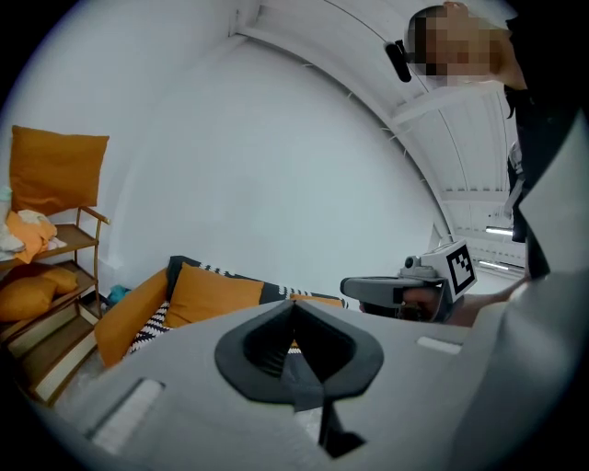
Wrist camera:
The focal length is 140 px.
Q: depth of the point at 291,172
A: 104.9cm
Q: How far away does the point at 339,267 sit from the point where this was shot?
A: 129.4cm
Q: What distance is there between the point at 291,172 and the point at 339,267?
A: 96.9cm
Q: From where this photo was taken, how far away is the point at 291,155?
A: 103.5cm
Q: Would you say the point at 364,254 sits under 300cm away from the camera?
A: Yes
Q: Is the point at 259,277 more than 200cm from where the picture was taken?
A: No
